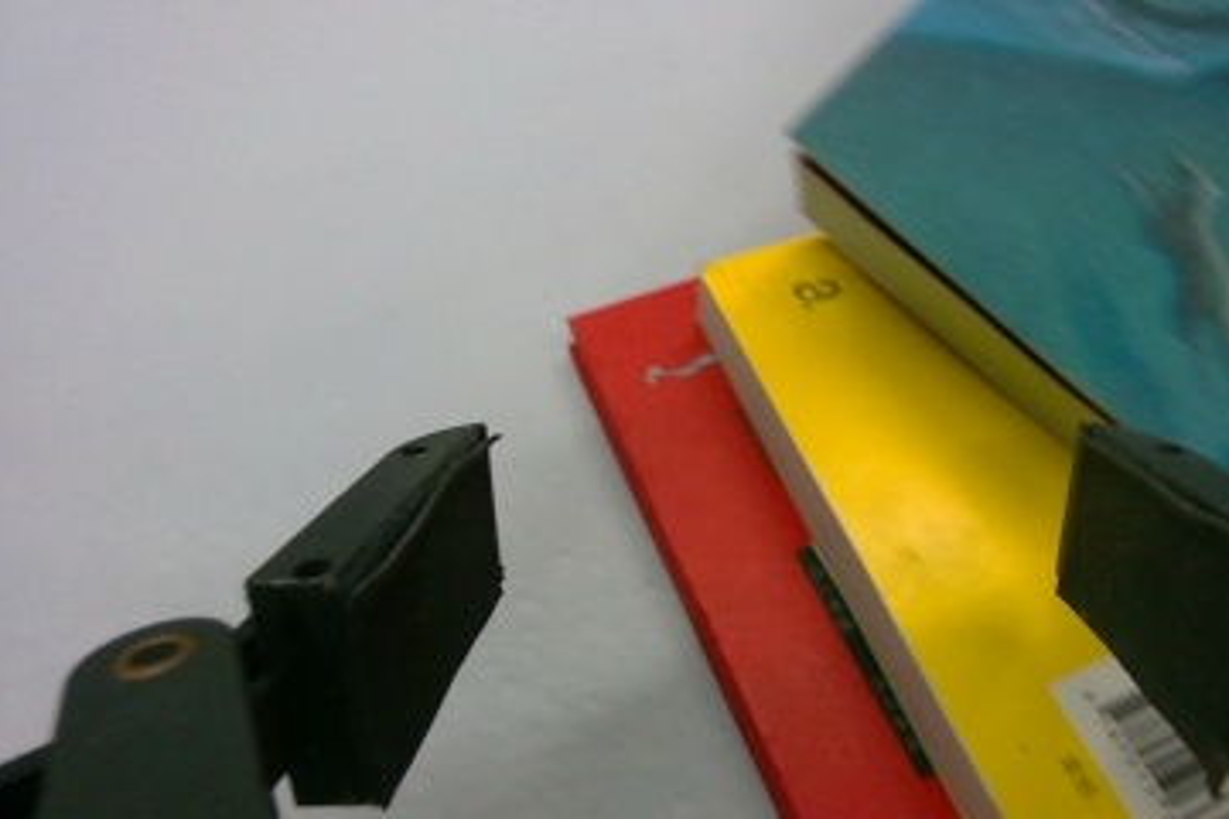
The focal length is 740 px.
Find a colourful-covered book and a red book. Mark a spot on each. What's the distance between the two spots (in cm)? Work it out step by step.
Colourful-covered book: at (1155, 237), depth ~ 12.3 cm
Red book: at (718, 510), depth ~ 13.8 cm
Gap across the image ~ 8.7 cm
Depth gap = 13.8 - 12.3 = 1.5 cm
Straight-line distance = sqrt(gap across the image**2 + depth gap**2) = sqrt(8.7**2 + 1.5**2) = 8.8 cm
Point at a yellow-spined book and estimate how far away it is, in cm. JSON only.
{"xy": [923, 469], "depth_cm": 12.5}
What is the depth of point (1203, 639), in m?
0.07
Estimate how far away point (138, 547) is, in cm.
14.7
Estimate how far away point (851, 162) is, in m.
0.14
